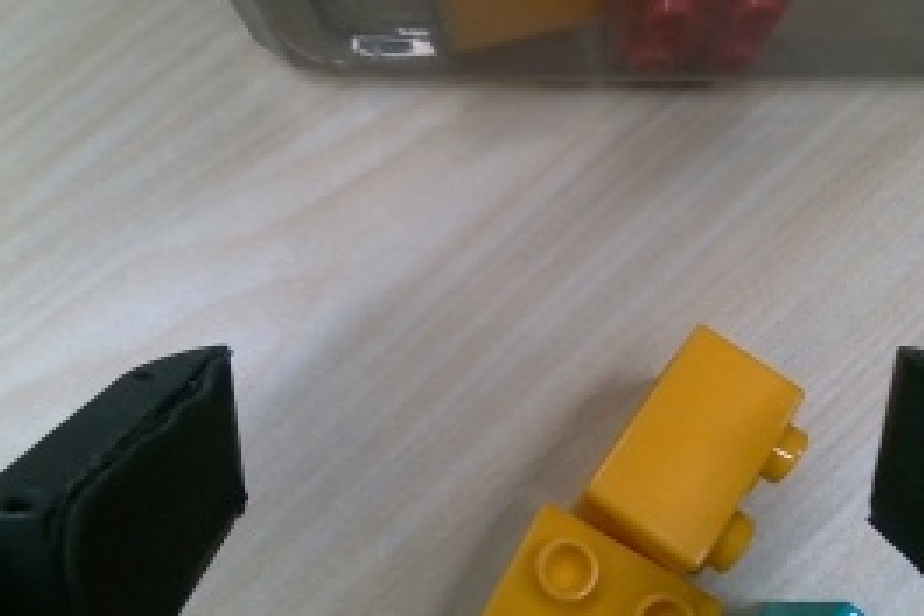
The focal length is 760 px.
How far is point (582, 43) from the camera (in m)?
0.150
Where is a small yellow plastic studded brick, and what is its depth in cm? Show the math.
Location: (712, 439)
Edges: (646, 551), (762, 364)
Size in the image = sqrt((762 - 646)^2 + (551 - 364)^2) = 220 px
Real size ≈ 3.3 cm
Distance = focal length * real size / size in the image = 760 * 3.3 / 220 = 11.4 cm
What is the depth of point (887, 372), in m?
0.146
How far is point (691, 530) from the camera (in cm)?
10.7
